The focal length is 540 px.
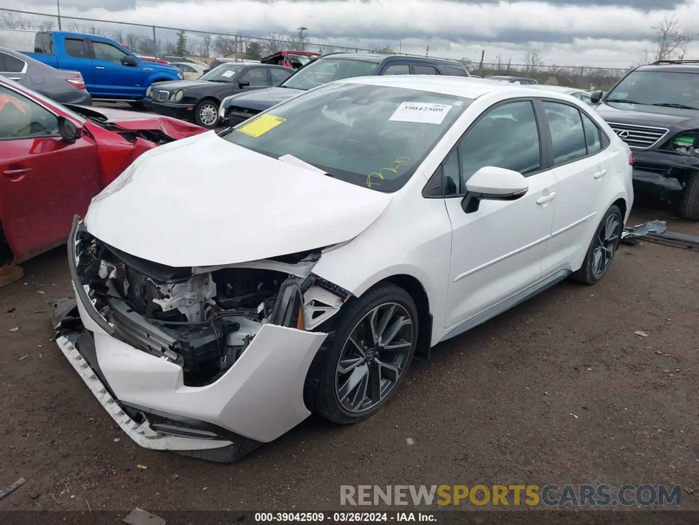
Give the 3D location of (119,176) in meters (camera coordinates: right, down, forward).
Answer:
(-1.43, -0.54, 3.39)

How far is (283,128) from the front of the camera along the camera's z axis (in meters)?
3.61

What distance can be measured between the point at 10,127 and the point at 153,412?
2.93 meters

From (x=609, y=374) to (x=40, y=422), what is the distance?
11.1 ft

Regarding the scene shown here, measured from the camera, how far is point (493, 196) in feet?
9.60

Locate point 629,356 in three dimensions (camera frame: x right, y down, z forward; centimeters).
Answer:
(198, 66, 383)

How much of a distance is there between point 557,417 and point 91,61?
13.7m

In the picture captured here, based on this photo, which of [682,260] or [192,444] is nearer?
[192,444]

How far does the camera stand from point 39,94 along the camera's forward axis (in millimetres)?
4426

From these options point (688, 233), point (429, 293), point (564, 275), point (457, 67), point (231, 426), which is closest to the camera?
point (231, 426)

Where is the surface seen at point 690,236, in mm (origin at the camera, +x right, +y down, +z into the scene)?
(4084, -317, 6508)

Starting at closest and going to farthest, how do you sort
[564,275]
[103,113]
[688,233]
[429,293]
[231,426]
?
[231,426] < [429,293] < [564,275] < [103,113] < [688,233]

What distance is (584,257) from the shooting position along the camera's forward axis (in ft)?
15.1

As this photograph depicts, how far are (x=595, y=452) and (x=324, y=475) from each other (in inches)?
56.8

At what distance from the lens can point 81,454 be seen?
8.43 feet

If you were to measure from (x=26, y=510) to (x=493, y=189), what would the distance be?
2.61 meters

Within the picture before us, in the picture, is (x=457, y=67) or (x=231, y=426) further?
(x=457, y=67)

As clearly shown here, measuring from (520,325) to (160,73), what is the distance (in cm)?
1295

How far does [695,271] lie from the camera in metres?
5.50

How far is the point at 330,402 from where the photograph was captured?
263 centimetres

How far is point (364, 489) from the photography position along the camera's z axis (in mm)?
2508

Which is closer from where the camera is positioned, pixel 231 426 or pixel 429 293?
pixel 231 426

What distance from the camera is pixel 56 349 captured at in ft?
11.1
